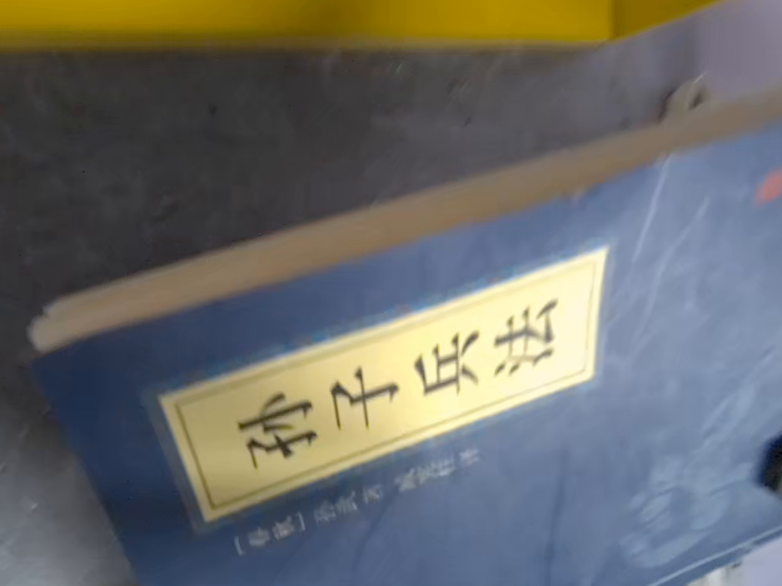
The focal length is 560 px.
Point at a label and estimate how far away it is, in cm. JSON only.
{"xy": [281, 423], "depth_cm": 10.3}
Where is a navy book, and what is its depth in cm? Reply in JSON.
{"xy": [420, 451], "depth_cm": 11.8}
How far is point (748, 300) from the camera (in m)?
0.132
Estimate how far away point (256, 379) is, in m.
0.098
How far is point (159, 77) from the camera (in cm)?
16.4
